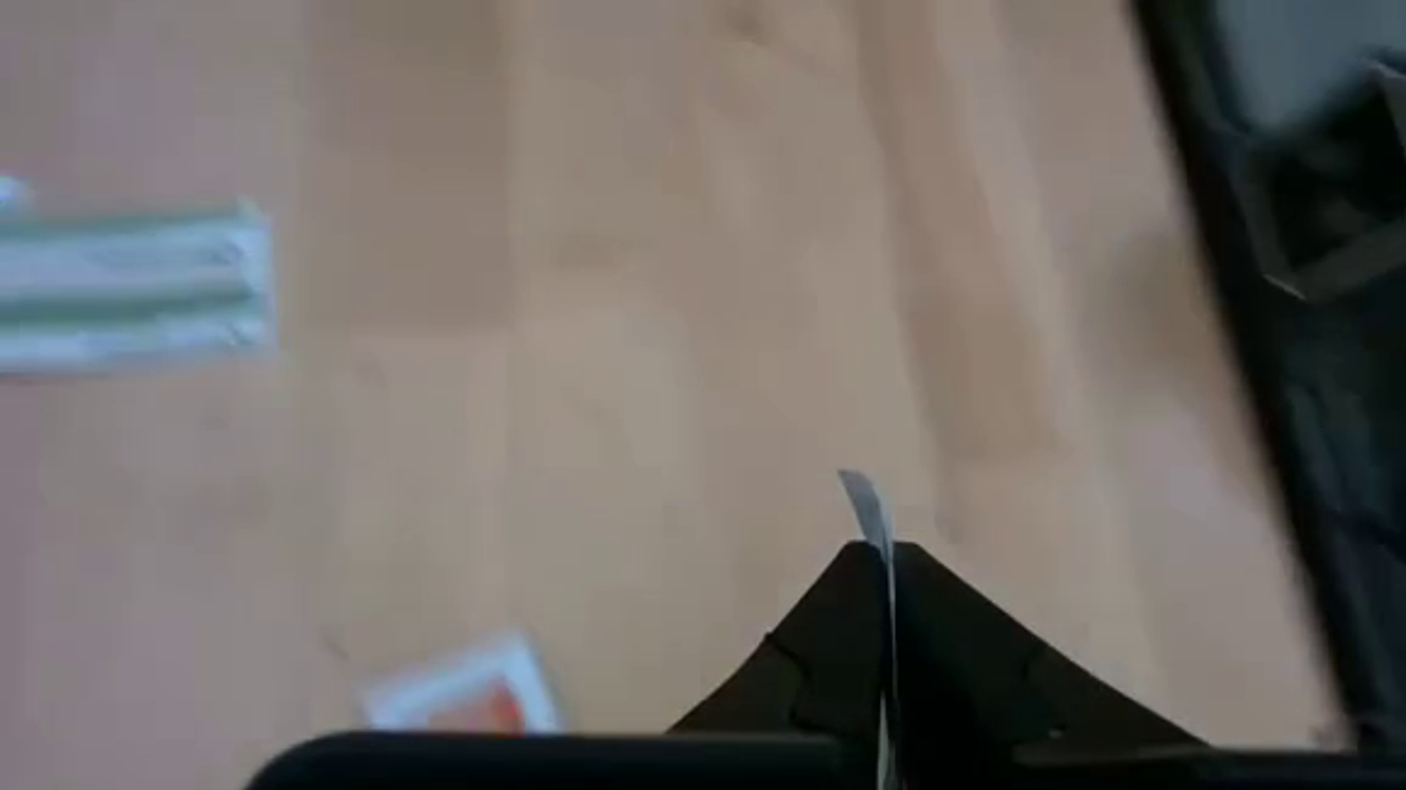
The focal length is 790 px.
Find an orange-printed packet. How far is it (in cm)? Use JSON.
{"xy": [477, 693], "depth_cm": 15.6}
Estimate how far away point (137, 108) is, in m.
0.178
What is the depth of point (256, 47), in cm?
18.7
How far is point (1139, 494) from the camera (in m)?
0.198
